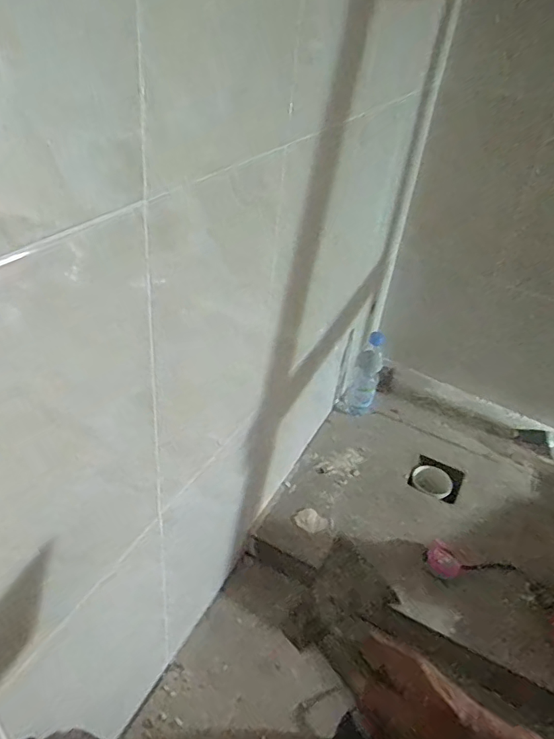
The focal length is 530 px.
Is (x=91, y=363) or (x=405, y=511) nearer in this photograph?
(x=91, y=363)

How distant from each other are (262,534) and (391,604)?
27.1 centimetres

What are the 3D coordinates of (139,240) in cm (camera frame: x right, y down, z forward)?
(-11.5, -10.8, 44.3)

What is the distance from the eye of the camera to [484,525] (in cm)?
115.9

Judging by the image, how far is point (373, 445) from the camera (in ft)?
4.136

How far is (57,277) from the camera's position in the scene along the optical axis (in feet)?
1.214

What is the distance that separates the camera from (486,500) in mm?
1199

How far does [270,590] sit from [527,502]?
0.616 metres

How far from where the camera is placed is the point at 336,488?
1145 millimetres

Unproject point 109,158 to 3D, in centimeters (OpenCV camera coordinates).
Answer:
(-12.0, -15.1, 37.8)

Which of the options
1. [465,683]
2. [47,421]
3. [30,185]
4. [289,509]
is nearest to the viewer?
[30,185]

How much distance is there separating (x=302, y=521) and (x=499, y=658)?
0.414 meters

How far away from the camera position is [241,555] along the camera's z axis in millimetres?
1022

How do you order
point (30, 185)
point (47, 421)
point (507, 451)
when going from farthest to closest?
point (507, 451) → point (47, 421) → point (30, 185)

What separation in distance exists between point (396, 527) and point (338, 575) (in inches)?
7.01

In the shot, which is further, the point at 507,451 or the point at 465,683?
the point at 507,451

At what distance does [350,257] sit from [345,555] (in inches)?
23.03

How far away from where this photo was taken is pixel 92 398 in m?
0.456

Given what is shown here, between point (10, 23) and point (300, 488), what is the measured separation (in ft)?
3.233

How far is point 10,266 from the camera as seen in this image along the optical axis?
0.333 m

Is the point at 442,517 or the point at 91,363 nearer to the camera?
the point at 91,363

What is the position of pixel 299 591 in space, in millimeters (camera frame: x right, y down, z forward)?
(43, 423, 1005)

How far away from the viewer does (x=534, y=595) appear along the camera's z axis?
0.952 metres
